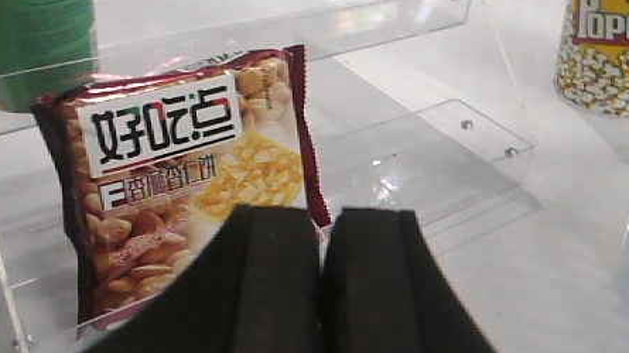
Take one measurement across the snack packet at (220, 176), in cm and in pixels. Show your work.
True size ≈ 13.9 cm
Opposite edges: (64, 212), (313, 156)
Size in the image = sqrt((313 - 64)^2 + (212 - 156)^2) = 255 px
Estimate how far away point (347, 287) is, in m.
0.089
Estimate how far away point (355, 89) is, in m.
0.623
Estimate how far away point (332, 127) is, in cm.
56.2
